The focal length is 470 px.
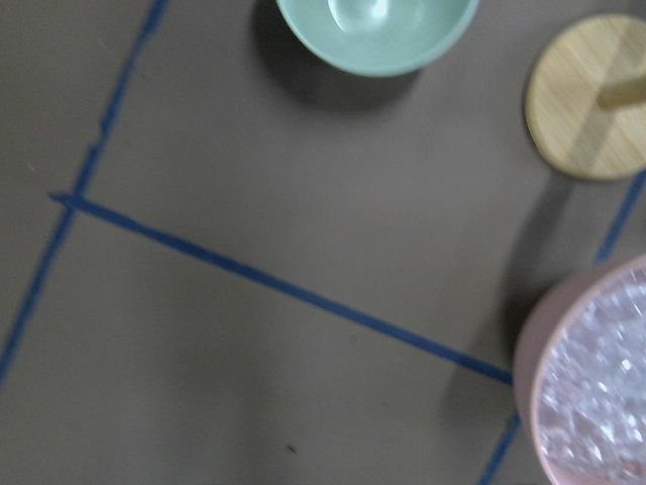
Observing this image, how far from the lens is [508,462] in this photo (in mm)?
407

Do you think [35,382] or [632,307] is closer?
[632,307]

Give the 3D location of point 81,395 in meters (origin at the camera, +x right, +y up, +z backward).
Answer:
(-0.197, -0.125, -0.377)

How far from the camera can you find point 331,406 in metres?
0.393

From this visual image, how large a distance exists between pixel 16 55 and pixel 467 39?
344 mm

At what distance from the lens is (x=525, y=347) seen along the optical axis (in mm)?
335

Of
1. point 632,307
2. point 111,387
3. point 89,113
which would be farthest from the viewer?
point 111,387

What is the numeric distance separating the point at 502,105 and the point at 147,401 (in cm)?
37.4

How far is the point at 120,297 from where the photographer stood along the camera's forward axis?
14.60 inches

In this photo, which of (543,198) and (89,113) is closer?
(89,113)

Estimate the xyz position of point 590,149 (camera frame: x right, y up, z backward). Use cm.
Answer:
(21.2, 7.3, -37.1)

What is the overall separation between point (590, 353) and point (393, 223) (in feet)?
0.560

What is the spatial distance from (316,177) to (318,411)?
0.196m

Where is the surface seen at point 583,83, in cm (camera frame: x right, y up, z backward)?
(20.3, 12.3, -36.4)

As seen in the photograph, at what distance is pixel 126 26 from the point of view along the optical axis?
350 millimetres

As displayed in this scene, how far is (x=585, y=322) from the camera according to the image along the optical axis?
1.081 feet

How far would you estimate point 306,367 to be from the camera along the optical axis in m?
0.388

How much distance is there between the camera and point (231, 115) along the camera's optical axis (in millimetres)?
362

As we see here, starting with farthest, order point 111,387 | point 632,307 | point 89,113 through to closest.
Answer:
point 111,387 → point 89,113 → point 632,307

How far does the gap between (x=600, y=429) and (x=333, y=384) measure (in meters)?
0.202

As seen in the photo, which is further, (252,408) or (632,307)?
(252,408)

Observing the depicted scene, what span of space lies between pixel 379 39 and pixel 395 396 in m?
0.287

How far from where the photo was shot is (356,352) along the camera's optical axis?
0.389m
